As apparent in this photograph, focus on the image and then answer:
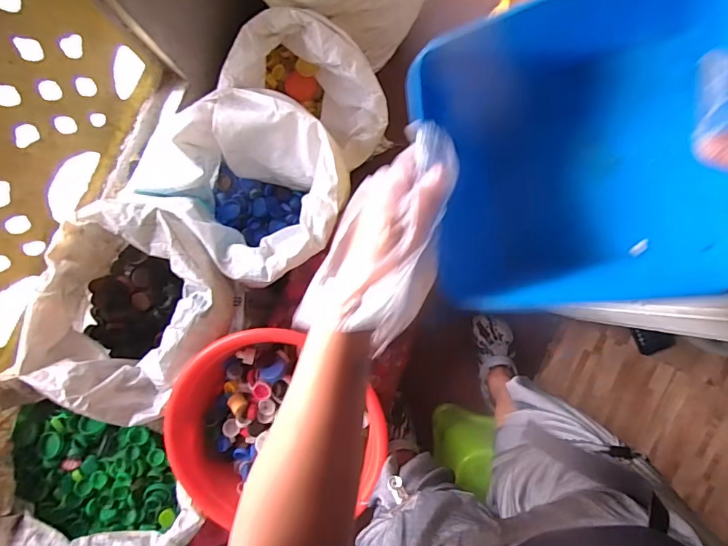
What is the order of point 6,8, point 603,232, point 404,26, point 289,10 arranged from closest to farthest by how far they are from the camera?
point 603,232 < point 6,8 < point 289,10 < point 404,26

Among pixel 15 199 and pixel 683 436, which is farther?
pixel 683 436

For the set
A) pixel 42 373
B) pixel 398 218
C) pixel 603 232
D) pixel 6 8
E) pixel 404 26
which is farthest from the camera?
pixel 404 26

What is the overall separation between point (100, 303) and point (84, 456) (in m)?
0.295

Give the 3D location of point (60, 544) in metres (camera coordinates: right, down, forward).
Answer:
(-0.516, 0.461, 0.760)

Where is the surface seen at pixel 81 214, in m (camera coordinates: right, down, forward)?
(-0.504, -0.105, 0.800)

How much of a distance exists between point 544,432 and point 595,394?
76.0 cm

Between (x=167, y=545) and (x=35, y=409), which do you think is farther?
(x=35, y=409)

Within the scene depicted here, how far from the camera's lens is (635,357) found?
1.112 metres

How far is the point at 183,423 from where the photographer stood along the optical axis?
80.2 centimetres

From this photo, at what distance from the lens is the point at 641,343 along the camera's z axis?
3.635 ft

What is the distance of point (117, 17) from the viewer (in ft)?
2.582

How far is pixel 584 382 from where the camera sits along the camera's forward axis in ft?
3.695

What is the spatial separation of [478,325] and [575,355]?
0.873ft

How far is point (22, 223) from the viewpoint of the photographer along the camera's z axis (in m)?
0.804

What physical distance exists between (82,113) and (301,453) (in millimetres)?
830

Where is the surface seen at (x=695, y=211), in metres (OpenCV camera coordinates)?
(0.244, -0.045, 0.329)

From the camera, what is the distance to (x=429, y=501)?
1.891ft

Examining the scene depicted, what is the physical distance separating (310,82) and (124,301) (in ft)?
1.978

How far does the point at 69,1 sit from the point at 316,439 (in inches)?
31.46

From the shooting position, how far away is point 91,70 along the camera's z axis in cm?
79.8

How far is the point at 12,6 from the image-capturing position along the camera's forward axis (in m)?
0.618

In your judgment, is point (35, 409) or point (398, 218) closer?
point (398, 218)
